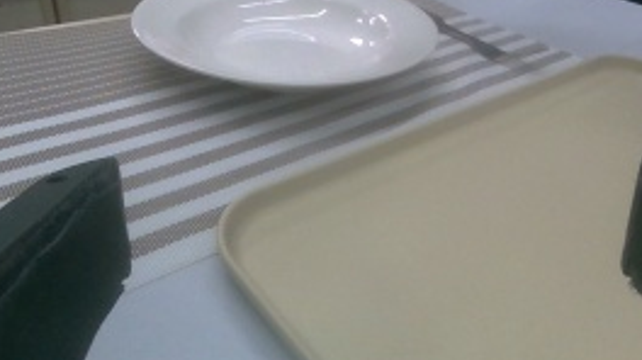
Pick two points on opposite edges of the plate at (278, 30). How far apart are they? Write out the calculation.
Real size: about 20.8 cm
Opposite edges: (132, 30), (436, 30)
Apparent size = 436 - 132 = 304 px
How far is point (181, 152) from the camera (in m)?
0.288
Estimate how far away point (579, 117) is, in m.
0.350
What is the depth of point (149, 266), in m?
0.219
